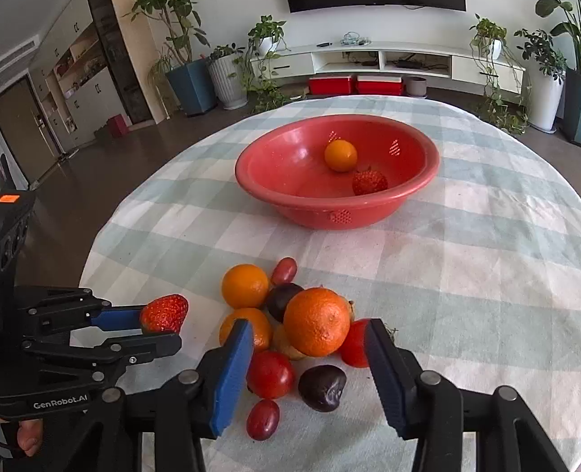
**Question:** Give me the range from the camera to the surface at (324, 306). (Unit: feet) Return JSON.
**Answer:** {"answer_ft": 0.5}

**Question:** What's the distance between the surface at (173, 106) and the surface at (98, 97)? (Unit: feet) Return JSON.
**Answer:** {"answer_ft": 4.5}

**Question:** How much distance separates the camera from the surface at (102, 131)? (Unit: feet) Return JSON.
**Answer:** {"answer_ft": 10.0}

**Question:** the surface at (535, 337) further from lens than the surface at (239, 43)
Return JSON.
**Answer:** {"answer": false}

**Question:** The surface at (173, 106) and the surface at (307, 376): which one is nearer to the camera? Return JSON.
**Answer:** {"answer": "surface at (307, 376)"}

